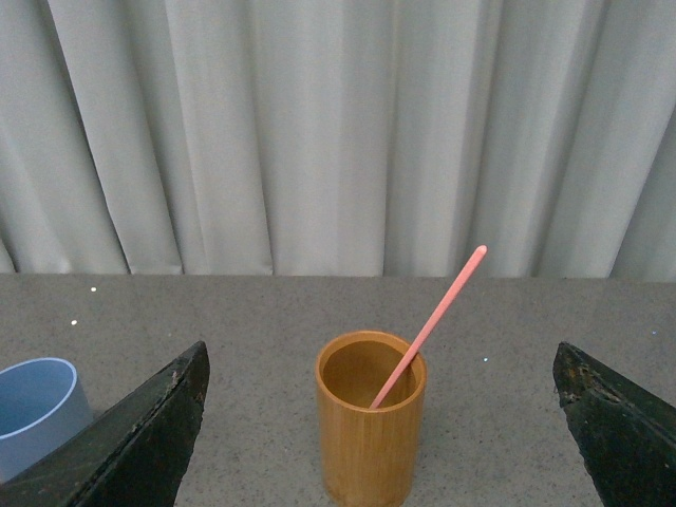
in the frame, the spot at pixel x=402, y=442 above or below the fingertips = below
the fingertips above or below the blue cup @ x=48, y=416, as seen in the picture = above
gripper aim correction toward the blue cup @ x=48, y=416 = 222 millimetres to the left, 184 millimetres down
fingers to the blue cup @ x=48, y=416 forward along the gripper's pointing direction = 130 millimetres
